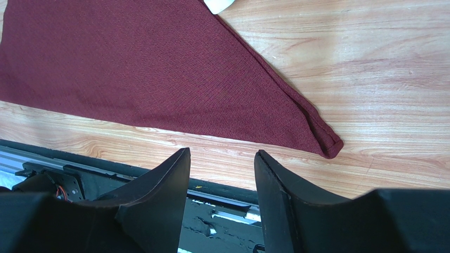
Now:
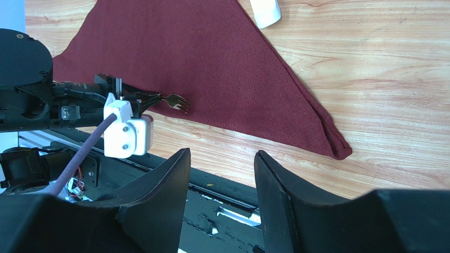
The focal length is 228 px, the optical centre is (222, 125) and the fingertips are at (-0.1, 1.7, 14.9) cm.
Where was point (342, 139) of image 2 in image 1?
[331, 133]
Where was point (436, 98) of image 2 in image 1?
[437, 76]
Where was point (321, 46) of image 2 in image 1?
[294, 25]
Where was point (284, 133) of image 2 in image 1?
[266, 134]
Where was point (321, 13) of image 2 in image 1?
out of view
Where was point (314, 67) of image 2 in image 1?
[289, 52]
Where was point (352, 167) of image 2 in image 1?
[345, 160]
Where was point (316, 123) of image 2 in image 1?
[300, 119]
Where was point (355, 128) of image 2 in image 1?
[344, 119]
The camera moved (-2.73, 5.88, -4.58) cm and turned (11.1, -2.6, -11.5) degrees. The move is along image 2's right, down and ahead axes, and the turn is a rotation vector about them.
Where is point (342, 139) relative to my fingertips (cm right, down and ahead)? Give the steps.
Match in image 1: (331, 133)
Lens distortion: small
Without the rotation = (331, 133) rotated by (-11.1, 2.6, 11.5) degrees = (340, 203)
Shift in y = 203 - 139 = 64 px
Pixels from centre = 203 - 125 = 78 px
Depth = (focal length · move down - pixels from centre · move ahead) / shift = (228 · 5.88 - 78 · (-4.58)) / 64 = (1340.64 - (-357.24)) / 64 = 1697.88 / 64 = 26.5 cm
Right of the camera ≈ 14.1 cm
Down from the camera ≈ 1.6 cm
Offset = (right, down, depth) - fingertips = (14.1, 1.6, 26.5) - (-0.1, 1.7, 14.9) = (14.2, -0.1, 11.6) cm
Between the fingers? no
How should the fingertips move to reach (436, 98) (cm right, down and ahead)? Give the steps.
Match in image 1: (437, 76)
Lens distortion: small
Without the rotation = (437, 76) rotated by (-11.1, 2.6, 11.5) degrees = (458, 166)
Shift in y = 166 - 98 = 68 px
Pixels from centre = 166 - 125 = 41 px
Depth = (focal length · move down - pixels from centre · move ahead) / shift = (228 · 5.88 - 41 · (-4.58)) / 68 = (1340.64 - (-187.78)) / 68 = 1528.42 / 68 = 22.5 cm
Right of the camera ≈ 21.5 cm
Down from the camera ≈ -2.7 cm
Offset = (right, down, depth) - fingertips = (21.5, -2.7, 22.5) - (-0.1, 1.7, 14.9) = (21.6, -4.4, 7.6) cm
Between the fingers? no
